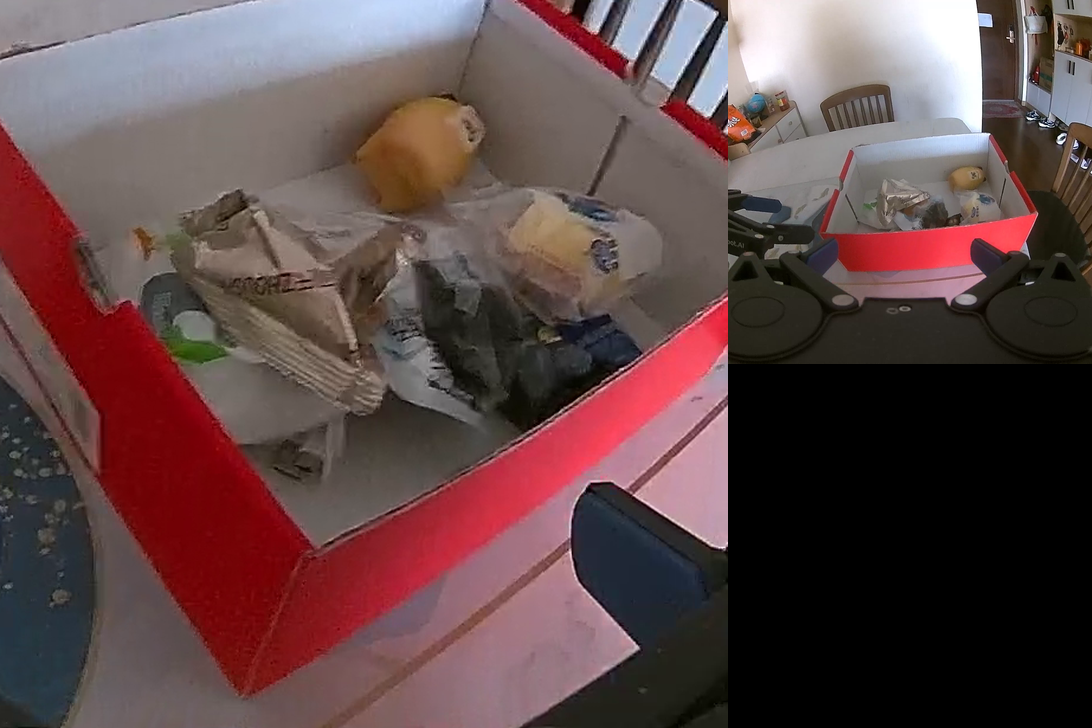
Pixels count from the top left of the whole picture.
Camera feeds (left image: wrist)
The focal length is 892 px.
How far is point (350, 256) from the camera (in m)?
0.303
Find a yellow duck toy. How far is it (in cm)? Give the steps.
Position in the image: (417, 150)
Endpoints: (373, 201), (468, 105)
Size in pixels = sqrt((468 - 373)^2 + (201 - 105)^2) = 135 px
True size: about 6.7 cm
Distance = focal length * true size / size in pixels = 892 * 6.7 / 135 = 44.3 cm
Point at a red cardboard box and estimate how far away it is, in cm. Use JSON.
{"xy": [180, 439], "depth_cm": 22.8}
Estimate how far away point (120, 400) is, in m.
0.259
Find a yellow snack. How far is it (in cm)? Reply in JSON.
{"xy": [576, 244], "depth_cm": 35.8}
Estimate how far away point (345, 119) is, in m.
0.439
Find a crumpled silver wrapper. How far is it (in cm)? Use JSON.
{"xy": [287, 298], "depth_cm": 29.0}
